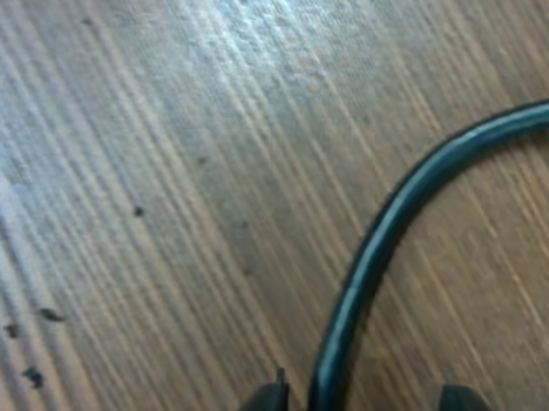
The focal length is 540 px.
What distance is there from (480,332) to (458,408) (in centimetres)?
2.8

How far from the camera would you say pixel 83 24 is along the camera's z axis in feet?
0.392

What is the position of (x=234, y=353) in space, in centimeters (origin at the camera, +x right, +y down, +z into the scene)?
(-0.7, 3.0, 11.0)

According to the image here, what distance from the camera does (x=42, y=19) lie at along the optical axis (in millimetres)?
121

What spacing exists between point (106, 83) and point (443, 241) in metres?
0.076

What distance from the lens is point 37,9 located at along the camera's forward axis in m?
0.121

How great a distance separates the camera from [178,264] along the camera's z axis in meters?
0.113

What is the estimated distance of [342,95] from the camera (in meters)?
0.112

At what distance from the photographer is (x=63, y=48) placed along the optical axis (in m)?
0.120

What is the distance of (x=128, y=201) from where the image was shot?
0.379 ft

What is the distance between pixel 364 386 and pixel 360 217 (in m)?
0.034

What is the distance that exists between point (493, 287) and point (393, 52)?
53 millimetres

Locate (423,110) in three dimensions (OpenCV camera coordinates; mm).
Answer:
(31, -20, 109)

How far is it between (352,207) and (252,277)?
0.081ft

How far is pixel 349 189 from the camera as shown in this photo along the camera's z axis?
0.361 ft

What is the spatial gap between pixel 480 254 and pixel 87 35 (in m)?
0.093

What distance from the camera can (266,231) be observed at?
112 millimetres

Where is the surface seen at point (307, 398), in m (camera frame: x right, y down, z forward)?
(0.007, 0.039, 0.108)
